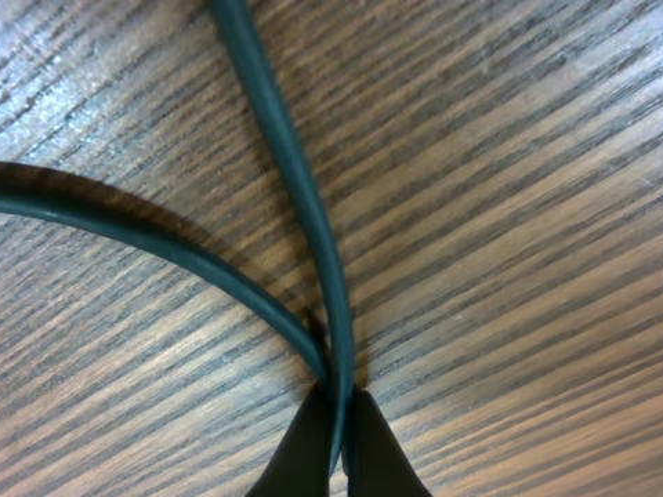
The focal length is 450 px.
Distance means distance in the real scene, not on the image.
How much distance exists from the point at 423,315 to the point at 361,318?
0.012 meters

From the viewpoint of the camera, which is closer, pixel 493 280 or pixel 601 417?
pixel 493 280

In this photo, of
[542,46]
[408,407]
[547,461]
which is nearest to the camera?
[542,46]

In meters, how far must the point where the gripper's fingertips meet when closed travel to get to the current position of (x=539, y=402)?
0.049

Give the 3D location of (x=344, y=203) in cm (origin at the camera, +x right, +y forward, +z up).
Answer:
(0.2, 6.8, 0.7)

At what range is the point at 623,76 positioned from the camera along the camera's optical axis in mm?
61

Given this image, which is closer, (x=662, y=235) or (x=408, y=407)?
(x=662, y=235)

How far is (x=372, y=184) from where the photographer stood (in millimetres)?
67

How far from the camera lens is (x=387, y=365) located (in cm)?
9.2

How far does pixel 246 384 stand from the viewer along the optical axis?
91mm

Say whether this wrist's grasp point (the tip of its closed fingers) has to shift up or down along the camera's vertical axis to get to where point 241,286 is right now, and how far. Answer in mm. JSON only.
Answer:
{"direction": "up", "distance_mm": 28}

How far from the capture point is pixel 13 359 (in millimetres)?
81

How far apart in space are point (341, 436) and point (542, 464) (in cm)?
6.9

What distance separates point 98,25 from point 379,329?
6.4 cm

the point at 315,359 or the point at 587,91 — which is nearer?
the point at 587,91

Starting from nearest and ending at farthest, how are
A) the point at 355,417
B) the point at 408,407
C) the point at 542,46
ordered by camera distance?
the point at 542,46 → the point at 355,417 → the point at 408,407

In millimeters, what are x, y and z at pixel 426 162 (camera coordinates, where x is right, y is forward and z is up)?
(14, 66, 13)

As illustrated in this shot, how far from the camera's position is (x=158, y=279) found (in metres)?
0.074

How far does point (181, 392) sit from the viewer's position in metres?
0.091

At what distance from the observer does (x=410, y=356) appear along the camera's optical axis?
91 millimetres

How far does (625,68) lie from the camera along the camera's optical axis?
0.060m

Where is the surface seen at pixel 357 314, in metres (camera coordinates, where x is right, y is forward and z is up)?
(0.005, 0.082, -0.012)

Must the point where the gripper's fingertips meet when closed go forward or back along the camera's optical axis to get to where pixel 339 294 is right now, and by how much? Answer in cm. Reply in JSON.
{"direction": "back", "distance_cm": 1.9}

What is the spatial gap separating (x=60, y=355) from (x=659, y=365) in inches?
5.01

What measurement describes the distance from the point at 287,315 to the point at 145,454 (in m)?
0.054

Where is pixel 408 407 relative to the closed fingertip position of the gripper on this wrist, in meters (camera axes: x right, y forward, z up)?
(0.016, 0.006, -0.002)

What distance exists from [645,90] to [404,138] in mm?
35
